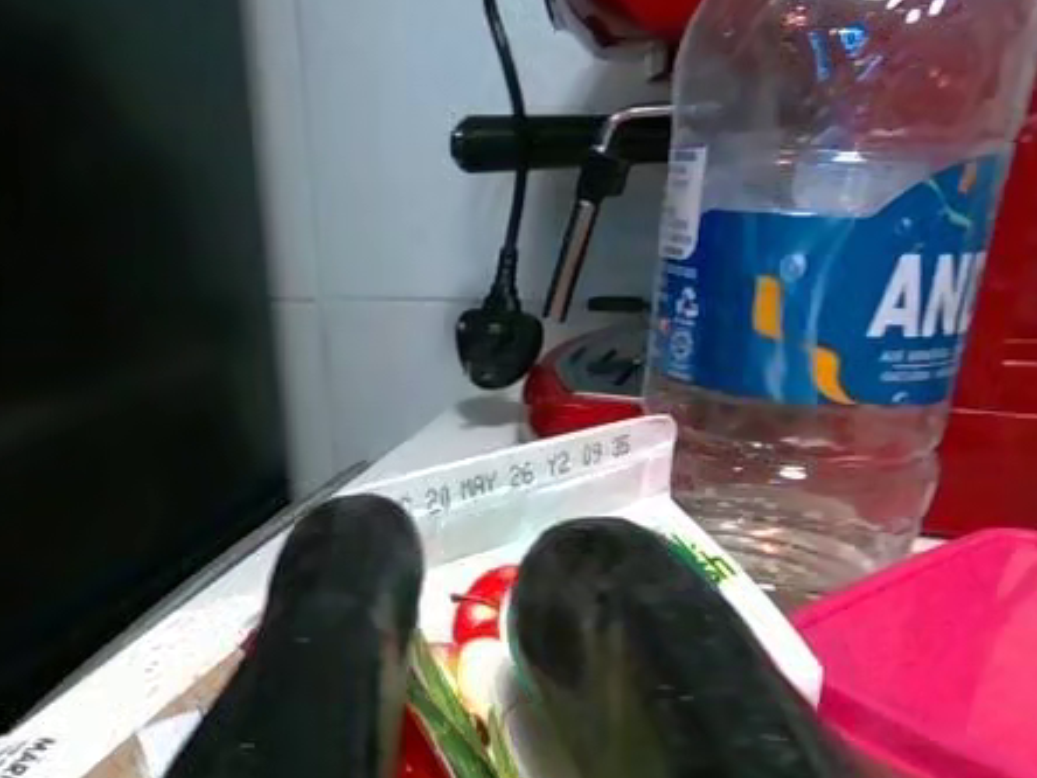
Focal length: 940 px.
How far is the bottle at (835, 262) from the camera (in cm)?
16.6
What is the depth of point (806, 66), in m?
0.16
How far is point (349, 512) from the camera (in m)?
0.10
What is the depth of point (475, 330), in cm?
47.3
